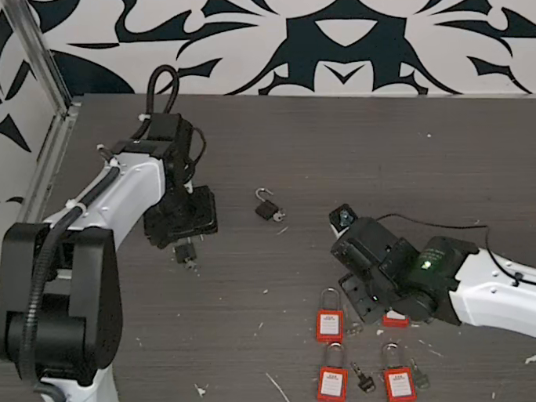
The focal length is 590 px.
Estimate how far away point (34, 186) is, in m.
1.168
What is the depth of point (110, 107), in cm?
125.5
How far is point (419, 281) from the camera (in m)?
0.599
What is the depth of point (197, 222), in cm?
87.6
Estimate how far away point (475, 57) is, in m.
1.233
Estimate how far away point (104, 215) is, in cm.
56.7
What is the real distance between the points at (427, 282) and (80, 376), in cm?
33.4
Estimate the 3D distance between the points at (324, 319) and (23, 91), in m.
0.732
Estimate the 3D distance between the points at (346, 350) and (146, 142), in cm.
43.4
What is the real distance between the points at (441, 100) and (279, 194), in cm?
42.8
